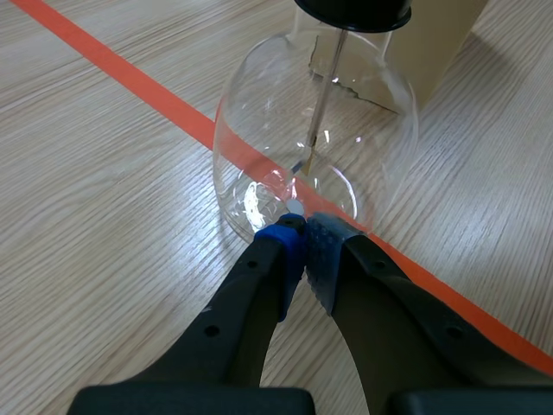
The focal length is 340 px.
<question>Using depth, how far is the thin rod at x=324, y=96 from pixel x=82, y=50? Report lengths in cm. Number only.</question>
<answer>22.8</answer>
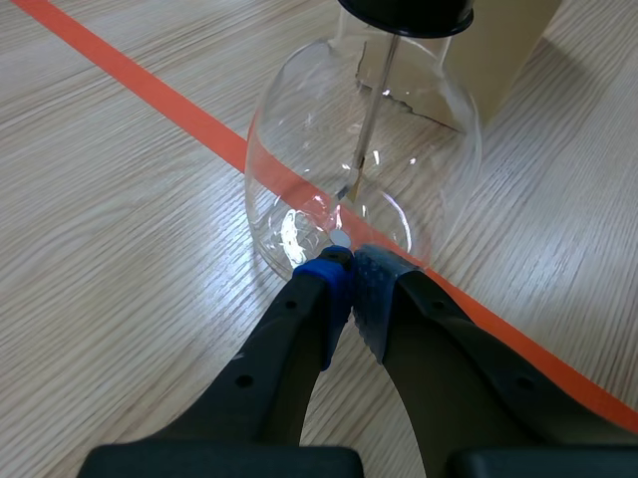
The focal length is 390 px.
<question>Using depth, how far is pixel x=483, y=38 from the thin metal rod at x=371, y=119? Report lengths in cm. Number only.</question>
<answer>12.1</answer>
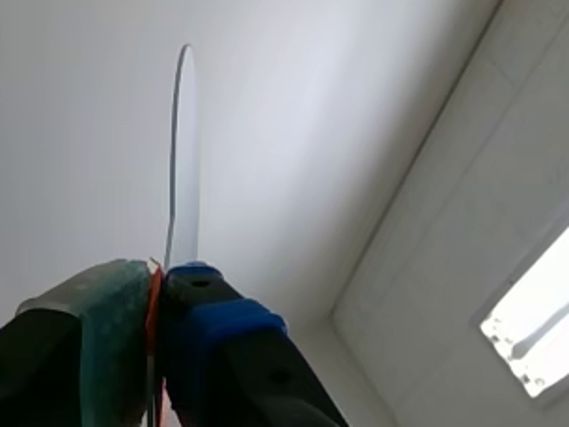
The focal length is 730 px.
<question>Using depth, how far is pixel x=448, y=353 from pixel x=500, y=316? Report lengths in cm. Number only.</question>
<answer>24.8</answer>
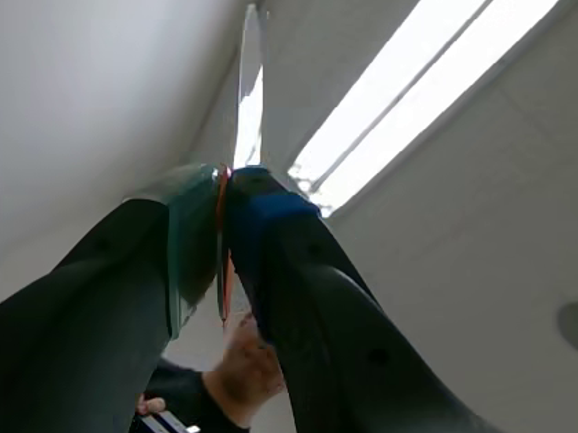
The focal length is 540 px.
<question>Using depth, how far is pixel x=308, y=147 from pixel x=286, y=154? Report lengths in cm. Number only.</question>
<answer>12.1</answer>
